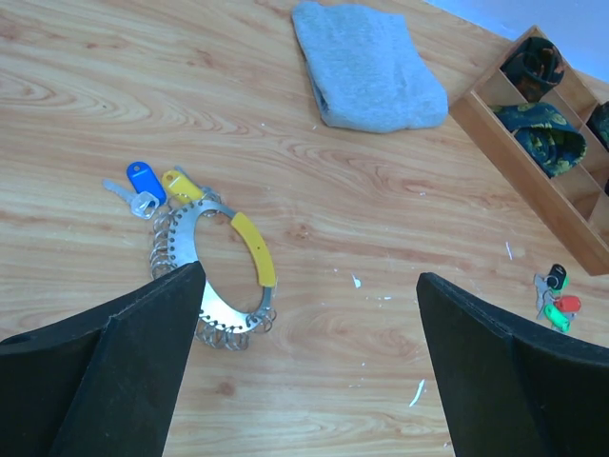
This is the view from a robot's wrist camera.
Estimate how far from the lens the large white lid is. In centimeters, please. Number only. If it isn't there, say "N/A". N/A
Locate the yellow-headed key with one point. If it isn't there, say "N/A". (179, 184)
What's the depth of the surface at (381, 169) in this frame (centimeters)? Number only. 47.1
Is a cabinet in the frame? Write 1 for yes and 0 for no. 0
Distance of the blue-headed key from camera < 14 cm? Write 1 for yes and 0 for no. If it isn't there, say "N/A". 0
